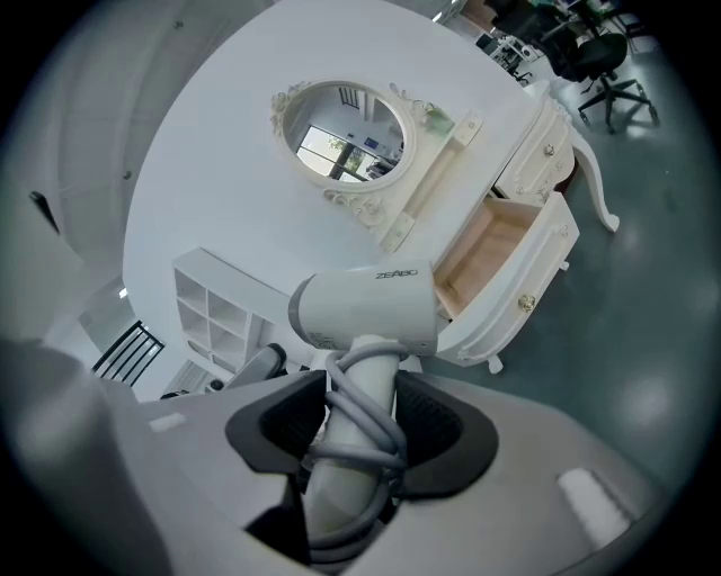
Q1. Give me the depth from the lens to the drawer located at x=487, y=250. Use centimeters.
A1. 42.4 centimeters

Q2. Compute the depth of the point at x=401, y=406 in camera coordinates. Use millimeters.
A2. 90 millimeters

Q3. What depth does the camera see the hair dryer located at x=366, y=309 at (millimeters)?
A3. 107 millimeters

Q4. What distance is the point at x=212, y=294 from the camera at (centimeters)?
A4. 82.2 centimeters

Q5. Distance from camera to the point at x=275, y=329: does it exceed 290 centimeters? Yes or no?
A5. no

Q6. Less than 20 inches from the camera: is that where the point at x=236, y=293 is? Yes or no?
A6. no

